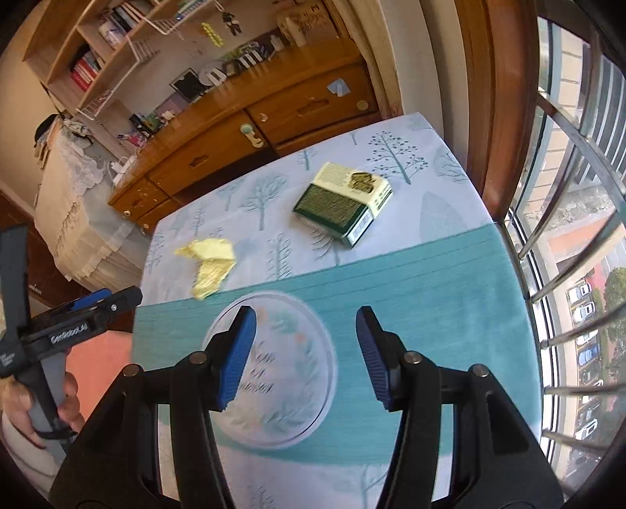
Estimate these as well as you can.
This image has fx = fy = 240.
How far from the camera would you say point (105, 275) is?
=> 127.5 centimeters
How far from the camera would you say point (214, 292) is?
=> 36.9 centimeters
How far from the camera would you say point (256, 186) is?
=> 45.3 centimeters
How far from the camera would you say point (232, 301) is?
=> 34.9 centimeters
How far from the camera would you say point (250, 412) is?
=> 25.3 centimeters
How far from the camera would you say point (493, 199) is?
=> 46.2 centimeters
